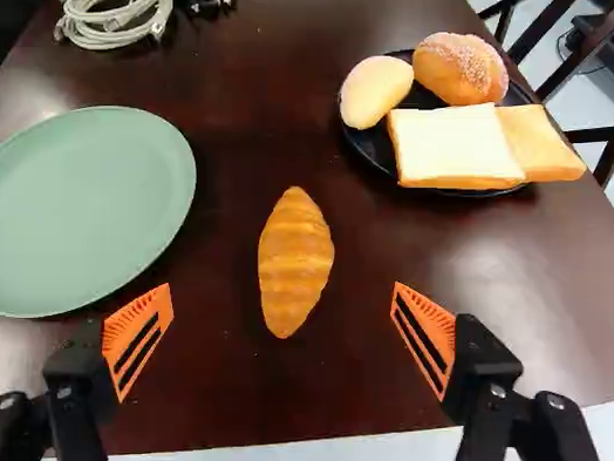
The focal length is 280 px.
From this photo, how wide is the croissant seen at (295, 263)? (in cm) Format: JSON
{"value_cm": 6}
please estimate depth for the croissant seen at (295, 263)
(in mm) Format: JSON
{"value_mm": 227}
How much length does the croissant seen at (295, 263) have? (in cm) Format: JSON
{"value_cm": 13}
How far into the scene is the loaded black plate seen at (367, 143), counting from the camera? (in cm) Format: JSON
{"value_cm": 33}
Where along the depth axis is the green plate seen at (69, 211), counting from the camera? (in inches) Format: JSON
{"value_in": 12}
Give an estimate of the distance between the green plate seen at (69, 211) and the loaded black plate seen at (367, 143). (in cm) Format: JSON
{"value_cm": 34}
